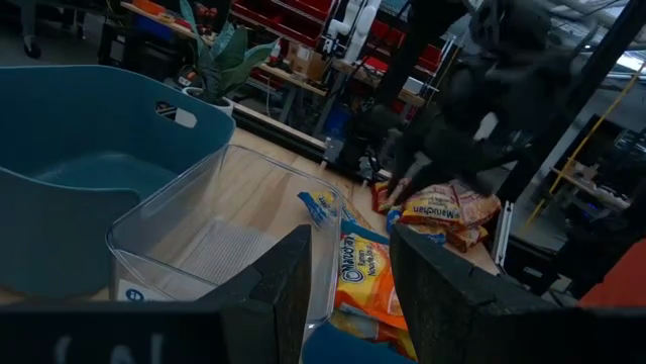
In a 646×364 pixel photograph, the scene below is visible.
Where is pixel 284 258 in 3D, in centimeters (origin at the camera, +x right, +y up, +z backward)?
(-1.0, -1.8, -7.9)

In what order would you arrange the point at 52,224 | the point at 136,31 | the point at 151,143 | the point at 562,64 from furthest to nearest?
the point at 136,31
the point at 151,143
the point at 562,64
the point at 52,224

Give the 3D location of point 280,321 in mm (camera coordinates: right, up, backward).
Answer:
(-9, -26, -62)

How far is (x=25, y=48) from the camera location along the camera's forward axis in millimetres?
2805

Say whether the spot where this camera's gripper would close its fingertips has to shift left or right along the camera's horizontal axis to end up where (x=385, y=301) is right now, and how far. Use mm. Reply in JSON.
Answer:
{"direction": "right", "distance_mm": 47}

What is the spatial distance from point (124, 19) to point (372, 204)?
3.30 metres

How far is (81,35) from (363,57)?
3.25 m

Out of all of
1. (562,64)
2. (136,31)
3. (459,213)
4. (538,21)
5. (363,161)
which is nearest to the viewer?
(562,64)

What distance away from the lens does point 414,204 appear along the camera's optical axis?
630 millimetres

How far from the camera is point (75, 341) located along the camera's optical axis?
0.03 m

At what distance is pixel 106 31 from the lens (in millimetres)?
2699

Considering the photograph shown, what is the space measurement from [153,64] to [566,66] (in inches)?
124.28

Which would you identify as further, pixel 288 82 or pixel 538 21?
pixel 288 82

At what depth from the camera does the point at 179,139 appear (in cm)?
44.9

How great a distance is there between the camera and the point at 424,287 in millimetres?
78

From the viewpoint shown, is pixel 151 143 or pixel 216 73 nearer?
pixel 151 143

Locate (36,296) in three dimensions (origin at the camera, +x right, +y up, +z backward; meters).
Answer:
(-0.219, -0.085, -0.246)

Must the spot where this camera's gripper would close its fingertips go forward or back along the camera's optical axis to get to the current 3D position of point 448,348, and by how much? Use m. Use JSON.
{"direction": "back", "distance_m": 0.042}

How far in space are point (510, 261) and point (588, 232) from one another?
0.20 metres

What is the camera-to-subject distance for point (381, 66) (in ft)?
9.35

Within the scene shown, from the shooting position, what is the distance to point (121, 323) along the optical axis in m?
0.03

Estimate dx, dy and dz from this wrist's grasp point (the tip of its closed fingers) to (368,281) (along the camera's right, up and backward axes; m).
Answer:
(0.033, -0.076, -0.214)

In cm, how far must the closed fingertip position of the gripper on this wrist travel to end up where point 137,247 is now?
18.7

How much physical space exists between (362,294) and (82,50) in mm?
4204

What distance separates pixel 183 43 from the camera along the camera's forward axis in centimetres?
291.2

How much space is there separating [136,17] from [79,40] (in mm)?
1208

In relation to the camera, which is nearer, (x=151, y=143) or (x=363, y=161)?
(x=151, y=143)
